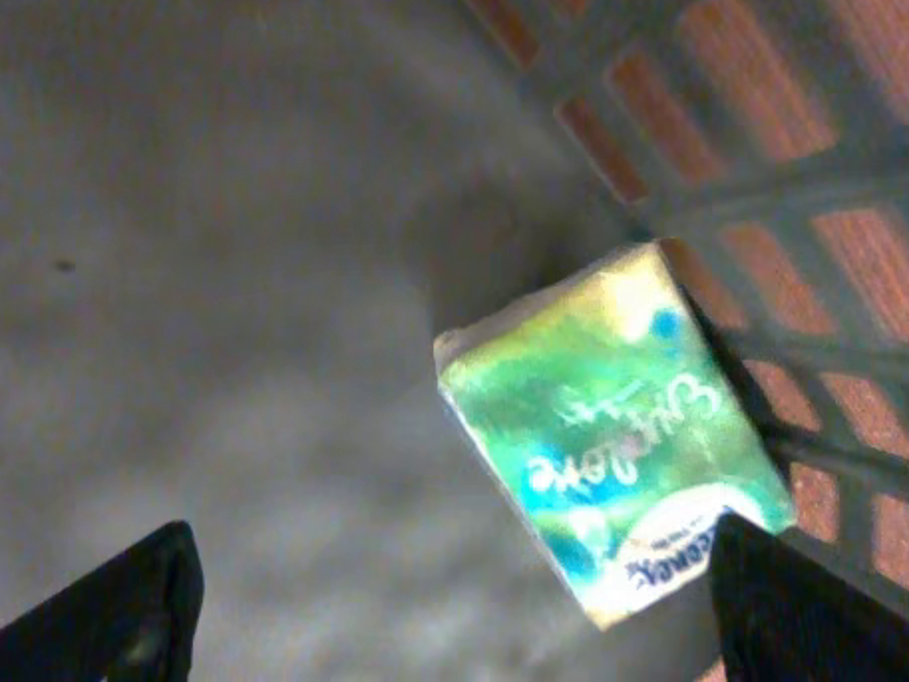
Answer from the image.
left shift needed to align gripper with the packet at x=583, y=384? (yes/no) no
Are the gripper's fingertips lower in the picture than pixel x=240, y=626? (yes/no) no
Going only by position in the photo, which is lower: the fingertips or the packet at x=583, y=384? the fingertips
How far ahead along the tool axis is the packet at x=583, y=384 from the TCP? 4.0 centimeters
